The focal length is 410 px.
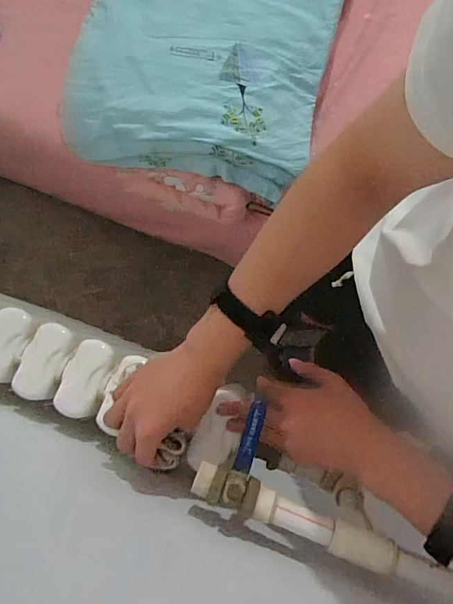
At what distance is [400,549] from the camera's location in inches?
16.81

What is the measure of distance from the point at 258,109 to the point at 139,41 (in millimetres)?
302

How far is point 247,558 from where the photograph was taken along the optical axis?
1.365ft

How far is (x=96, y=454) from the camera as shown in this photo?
514 mm

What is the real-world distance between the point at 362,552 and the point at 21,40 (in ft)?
4.870

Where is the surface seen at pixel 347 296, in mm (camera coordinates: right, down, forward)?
(165, -10, 557)

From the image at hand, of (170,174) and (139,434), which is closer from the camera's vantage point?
(139,434)

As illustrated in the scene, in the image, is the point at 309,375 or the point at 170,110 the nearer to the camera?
the point at 309,375

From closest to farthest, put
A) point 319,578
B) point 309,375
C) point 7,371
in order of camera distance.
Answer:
point 319,578 < point 309,375 < point 7,371

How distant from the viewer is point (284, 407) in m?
0.468

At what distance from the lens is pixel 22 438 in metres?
0.505

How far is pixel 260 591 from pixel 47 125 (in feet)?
4.124

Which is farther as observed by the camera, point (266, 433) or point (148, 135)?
point (148, 135)

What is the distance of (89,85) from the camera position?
34.75 inches

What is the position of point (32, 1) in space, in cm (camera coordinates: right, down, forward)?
(-57.3, -88.9, 115.1)

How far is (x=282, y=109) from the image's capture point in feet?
2.700

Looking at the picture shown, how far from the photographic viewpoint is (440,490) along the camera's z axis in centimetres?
37.1

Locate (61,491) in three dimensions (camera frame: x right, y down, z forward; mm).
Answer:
(-170, 193, 453)

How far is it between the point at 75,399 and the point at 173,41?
2.373 feet

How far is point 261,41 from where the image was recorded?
2.662 ft

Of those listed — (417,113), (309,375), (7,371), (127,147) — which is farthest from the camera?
(127,147)

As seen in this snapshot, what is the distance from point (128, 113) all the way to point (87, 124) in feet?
0.389

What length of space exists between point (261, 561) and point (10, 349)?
0.387 metres
